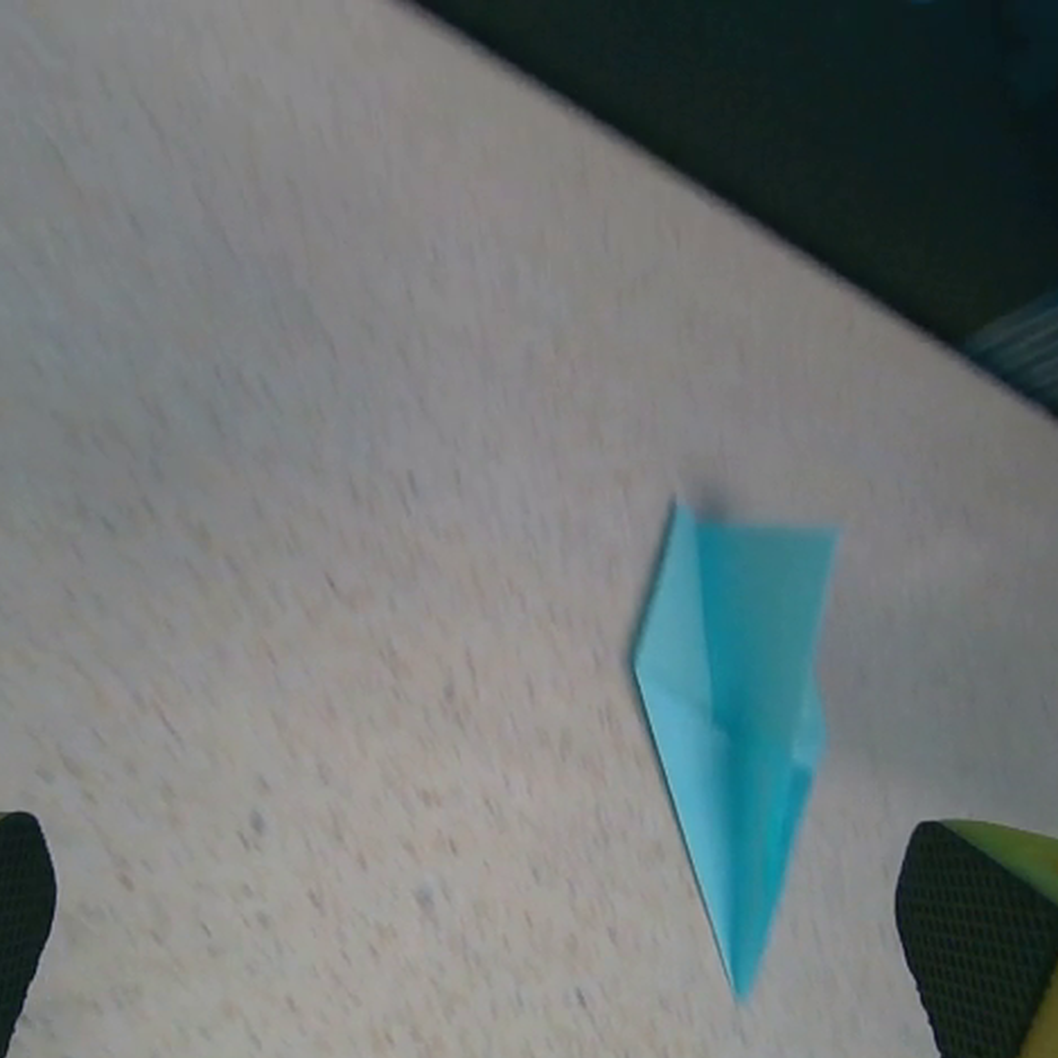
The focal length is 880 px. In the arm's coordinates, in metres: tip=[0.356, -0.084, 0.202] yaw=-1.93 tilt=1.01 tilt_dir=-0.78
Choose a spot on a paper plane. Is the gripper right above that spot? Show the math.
Paper plane: pixel (743, 700)
Going straight down, the gripper lands at: (93, 892)
Offset right in the picture ~ 0.253 m
Offset up in the picture ~ 0.084 m
Picture right, in the arm's axes = (cos(yaw), sin(yaw)) = (cos(-1.93), sin(-1.93)) = (-0.352, -0.936)
Picture up, in the arm's axes = (-sin(yaw), cos(yaw)) = (0.936, -0.352)
Move = offset right * picture right + offset up * picture up = 0.253 * (-0.352, -0.936) + 0.084 * (0.936, -0.352) = (-0.010, -0.266) m
Target = tip + move = (0.356, -0.084) + (-0.010, -0.266) = (0.346, -0.350) m
Distance to move = sqrt((-0.010)**2 + (-0.266)**2) = 0.266 m
Lined up (within 0.02 m)? 0.266 >= 0.02, so no
